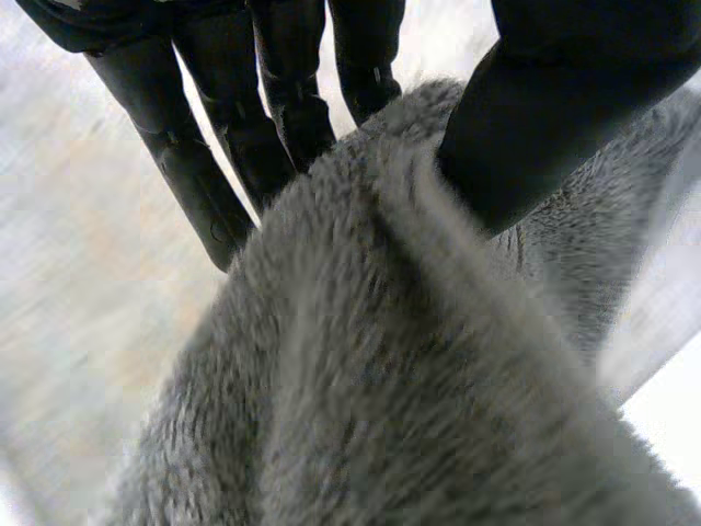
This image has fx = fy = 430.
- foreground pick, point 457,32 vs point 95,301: point 95,301
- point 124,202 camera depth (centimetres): 57.8
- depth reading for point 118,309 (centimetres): 54.7
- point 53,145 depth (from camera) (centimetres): 58.5
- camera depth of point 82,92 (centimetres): 60.6
